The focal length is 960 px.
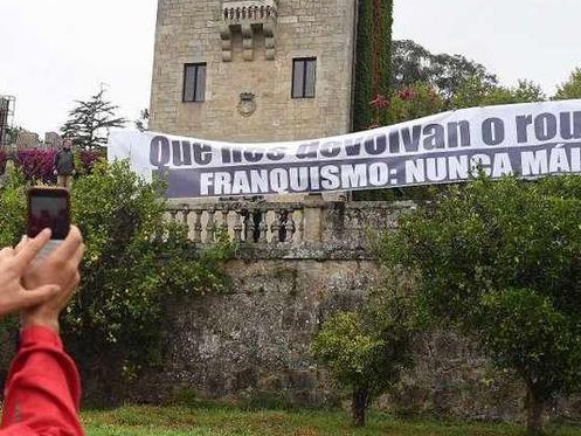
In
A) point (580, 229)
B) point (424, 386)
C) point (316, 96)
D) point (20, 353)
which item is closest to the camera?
point (20, 353)

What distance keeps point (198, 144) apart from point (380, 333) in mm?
6041

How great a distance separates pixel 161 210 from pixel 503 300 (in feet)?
21.1

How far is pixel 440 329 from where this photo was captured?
15.0 meters

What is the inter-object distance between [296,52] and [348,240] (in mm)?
10757

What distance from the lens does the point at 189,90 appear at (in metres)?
26.2

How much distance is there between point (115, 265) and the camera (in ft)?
50.8

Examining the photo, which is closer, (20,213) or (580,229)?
(580,229)

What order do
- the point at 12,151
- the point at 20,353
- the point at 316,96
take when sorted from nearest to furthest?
1. the point at 20,353
2. the point at 316,96
3. the point at 12,151

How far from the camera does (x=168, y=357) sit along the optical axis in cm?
1607

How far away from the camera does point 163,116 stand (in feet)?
85.4

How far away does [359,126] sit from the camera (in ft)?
84.4

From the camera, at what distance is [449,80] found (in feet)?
159

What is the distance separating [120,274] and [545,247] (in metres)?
6.64

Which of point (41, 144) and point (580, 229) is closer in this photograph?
point (580, 229)

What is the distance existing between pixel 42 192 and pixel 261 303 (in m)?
14.0

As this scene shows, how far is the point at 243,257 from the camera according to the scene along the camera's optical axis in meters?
16.2

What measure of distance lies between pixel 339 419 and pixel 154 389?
350cm

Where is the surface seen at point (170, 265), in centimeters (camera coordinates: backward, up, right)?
(-1591, -80, -200)

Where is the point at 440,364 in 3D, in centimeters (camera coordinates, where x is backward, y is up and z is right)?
(-1507, -224, 229)

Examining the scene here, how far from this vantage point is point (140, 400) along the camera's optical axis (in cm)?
1585

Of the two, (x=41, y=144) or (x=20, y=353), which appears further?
(x=41, y=144)

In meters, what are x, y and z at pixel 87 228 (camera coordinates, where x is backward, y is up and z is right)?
(-15.18, -0.17, -3.25)
